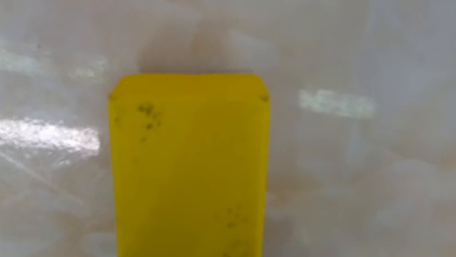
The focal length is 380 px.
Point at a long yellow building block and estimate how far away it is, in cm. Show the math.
Position in the image: (187, 123)
Opposite edges: (118, 255), (260, 255)
Apparent span = 260 - 118 = 142 px
Actual span ~ 2.8 cm
Depth = focal length * actual span / apparent span = 380 * 2.8 / 142 = 7.5 cm
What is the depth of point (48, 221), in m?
0.098
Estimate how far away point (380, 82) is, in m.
0.088
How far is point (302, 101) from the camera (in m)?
0.089
